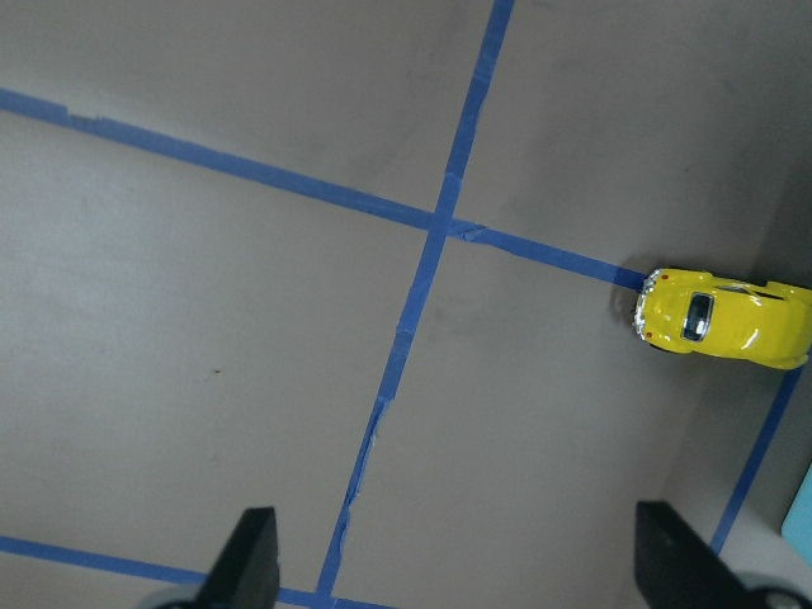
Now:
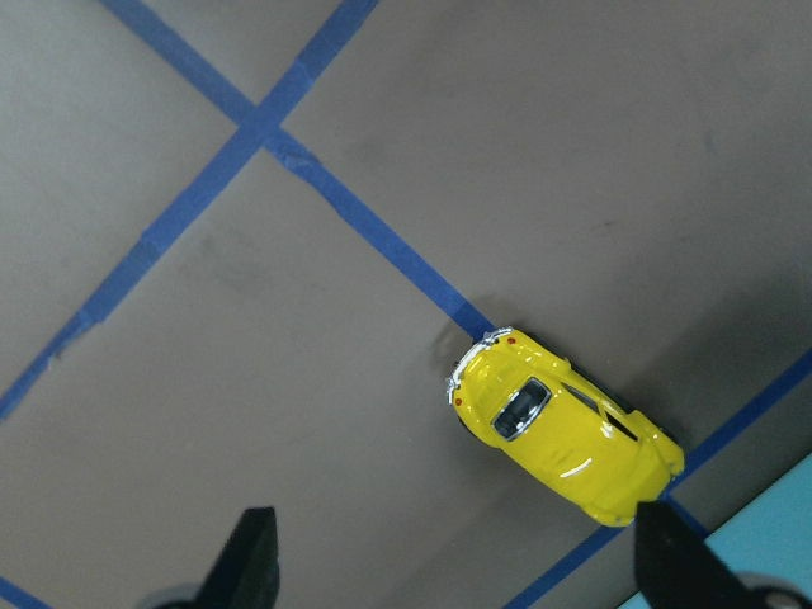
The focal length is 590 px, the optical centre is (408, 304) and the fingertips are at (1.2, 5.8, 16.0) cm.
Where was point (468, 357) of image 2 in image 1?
[641, 302]
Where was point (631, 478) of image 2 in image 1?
[793, 326]
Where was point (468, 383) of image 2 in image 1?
[650, 319]
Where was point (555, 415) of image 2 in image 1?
[722, 309]
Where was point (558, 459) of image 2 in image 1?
[739, 336]
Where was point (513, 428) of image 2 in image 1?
[696, 333]
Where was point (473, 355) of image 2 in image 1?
[644, 299]
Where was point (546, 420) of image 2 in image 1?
[718, 315]
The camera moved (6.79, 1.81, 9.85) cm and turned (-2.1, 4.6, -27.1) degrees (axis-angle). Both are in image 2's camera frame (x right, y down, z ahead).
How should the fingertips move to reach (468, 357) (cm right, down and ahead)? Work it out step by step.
Match in image 1: (641, 302)
Lens distortion: small
Without the rotation = (641, 302) rotated by (2.1, -4.6, 27.1) degrees = (570, 374)
Parallax in x = 570 − 468 = 102 px
Pixels from centre = 570 − 408 = 162 px
Depth = (focal length × move right − pixels from centre × move ahead) / parallax = (590 × 6.79 − 162 × 9.85) / 102 = (4006.1 − 1595.7) / 102 = 2410.4 / 102 = 23.6 cm
Right of the camera = (x − centre x) × depth / focal length = (468 − 408) × 23.6 / 590 = 2.4 cm
Down from the camera = (y − centre y) × depth / focal length = (357 − 304) × 23.6 / 590 = 2.1 cm
From the fingertips = (right, down, depth) − fingertips = (2.4, 2.1, 23.6) − (1.2, 5.8, 16.0) = (1.2, -3.7, 7.6) cm
Would closing now pinch that exact spot? no
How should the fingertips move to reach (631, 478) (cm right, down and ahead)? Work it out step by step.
Match in image 1: (793, 326)
Lens distortion: small
Without the rotation = (793, 326) rotated by (2.1, -4.6, 27.1) degrees = (684, 458)
Parallax in x = 684 − 631 = 53 px
Pixels from centre = 684 − 408 = 276 px
Depth = (focal length × move right − pixels from centre × move ahead) / parallax = (590 × 6.79 − 276 × 9.85) / 53 = (4006.1 − 2718.6) / 53 = 1287.5 / 53 = 24.3 cm
Right of the camera = (x − centre x) × depth / focal length = (631 − 408) × 24.3 / 590 = 9.2 cm
Down from the camera = (y − centre y) × depth / focal length = (478 − 304) × 24.3 / 590 = 7.2 cm
From the fingertips = (right, down, depth) − fingertips = (9.2, 7.2, 24.3) − (1.2, 5.8, 16.0) = (8.0, 1.4, 8.3) cm
Would closing now pinch that exact spot? no
